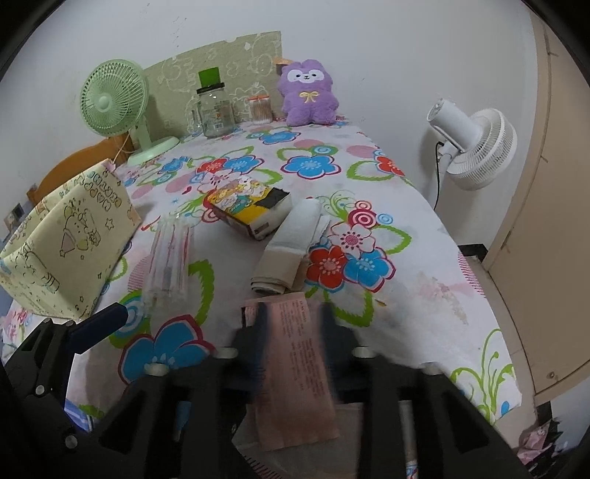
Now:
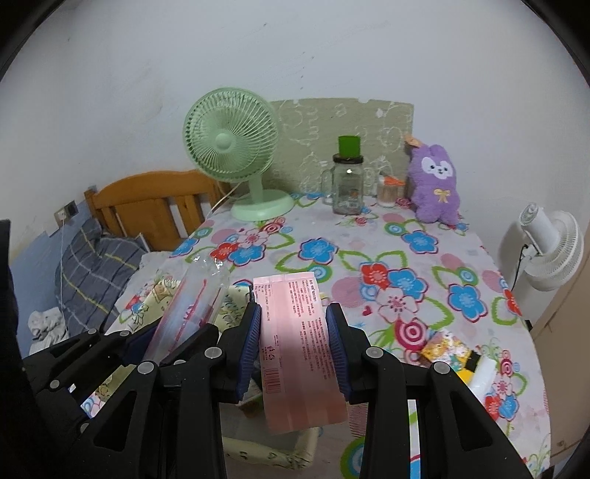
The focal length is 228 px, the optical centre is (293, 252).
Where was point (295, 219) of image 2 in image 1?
[171, 152]
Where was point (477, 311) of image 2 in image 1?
[323, 171]
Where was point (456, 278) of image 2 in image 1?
[305, 152]
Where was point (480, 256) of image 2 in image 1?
[353, 138]
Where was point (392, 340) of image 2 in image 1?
[198, 205]
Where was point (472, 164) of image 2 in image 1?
[357, 71]
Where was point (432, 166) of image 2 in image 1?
[298, 75]
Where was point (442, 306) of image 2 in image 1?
[272, 172]
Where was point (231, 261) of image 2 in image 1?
hidden
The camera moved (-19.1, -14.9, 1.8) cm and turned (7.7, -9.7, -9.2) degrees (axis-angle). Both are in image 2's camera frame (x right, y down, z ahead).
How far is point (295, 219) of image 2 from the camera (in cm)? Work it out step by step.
Match in image 1: (171, 152)
Lens distortion: too large to triangulate
Estimated depth ≈ 54.4 cm
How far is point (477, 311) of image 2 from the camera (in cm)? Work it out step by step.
Match in image 1: (323, 171)
Lens distortion: too large to triangulate
Estimated depth ≈ 26.2 cm
